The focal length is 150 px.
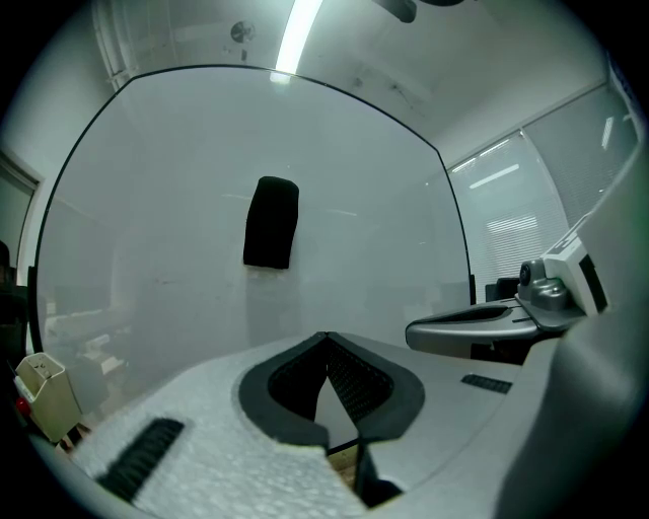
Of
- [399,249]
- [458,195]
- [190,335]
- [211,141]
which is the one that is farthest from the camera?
[458,195]

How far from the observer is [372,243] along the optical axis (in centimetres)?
25.2

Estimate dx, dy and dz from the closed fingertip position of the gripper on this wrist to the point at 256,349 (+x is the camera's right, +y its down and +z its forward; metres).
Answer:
(-0.090, 0.055, 0.048)

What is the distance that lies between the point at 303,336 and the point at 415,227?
317 mm

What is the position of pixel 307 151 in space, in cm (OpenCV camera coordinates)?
(-2.9, -18.6, 23.2)

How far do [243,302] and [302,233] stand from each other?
0.115m

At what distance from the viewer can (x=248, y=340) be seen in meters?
0.158

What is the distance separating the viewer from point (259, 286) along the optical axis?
6.82 inches

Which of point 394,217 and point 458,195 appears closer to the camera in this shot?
point 394,217

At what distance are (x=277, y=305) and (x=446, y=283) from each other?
417mm

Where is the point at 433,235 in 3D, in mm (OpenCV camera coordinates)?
(281, -60, 346)

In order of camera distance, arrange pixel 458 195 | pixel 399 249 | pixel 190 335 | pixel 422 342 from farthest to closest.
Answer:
pixel 458 195, pixel 399 249, pixel 190 335, pixel 422 342

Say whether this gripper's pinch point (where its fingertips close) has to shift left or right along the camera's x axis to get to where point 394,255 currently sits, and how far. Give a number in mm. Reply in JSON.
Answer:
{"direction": "right", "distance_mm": 123}

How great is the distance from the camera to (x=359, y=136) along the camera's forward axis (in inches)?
11.69

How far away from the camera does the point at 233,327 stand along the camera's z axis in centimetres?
15.4

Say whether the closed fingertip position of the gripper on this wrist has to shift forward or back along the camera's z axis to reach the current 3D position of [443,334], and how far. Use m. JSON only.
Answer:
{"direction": "back", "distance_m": 0.027}

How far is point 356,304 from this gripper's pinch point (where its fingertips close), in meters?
0.119

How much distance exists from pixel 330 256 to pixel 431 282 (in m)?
0.264

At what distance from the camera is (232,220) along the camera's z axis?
17.1 cm

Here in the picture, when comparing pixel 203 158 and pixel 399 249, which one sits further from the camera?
pixel 399 249

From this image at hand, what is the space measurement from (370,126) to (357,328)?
0.483 metres

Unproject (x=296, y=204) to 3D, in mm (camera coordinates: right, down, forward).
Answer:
(-39, -75, 202)

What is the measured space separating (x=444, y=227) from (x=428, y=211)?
0.091 meters

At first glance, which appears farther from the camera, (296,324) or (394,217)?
(394,217)

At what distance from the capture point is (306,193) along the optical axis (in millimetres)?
218

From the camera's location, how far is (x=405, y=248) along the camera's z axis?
0.287 meters

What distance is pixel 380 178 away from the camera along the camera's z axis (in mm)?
294
